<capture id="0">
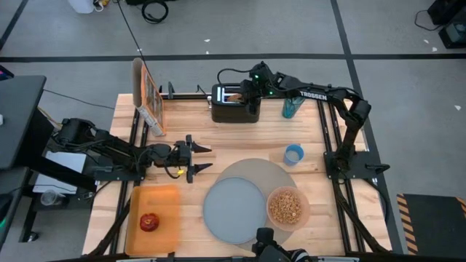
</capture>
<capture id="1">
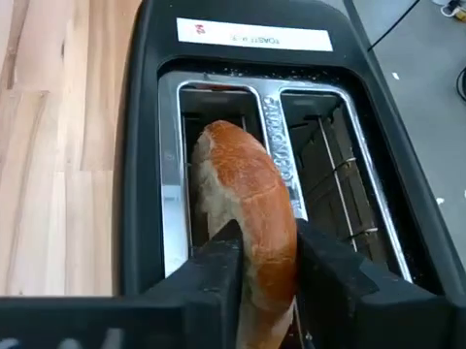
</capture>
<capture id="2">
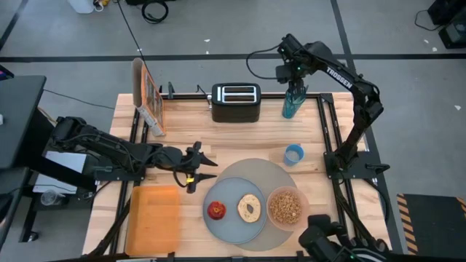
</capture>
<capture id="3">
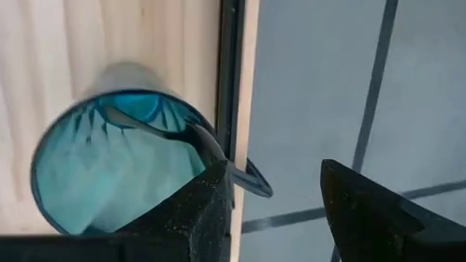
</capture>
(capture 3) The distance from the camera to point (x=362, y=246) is 3 inches.
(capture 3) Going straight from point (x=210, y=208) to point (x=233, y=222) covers 12 inches.
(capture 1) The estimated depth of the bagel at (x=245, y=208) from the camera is 3 inches.
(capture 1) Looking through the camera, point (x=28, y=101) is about 11 inches away.
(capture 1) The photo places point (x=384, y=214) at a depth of 5 inches.
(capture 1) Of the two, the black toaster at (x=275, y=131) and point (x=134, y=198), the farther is the black toaster at (x=275, y=131).
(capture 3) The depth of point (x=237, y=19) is 11 inches.
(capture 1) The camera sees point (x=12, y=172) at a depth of 10 inches.
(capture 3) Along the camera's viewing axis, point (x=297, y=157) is 51 inches out.
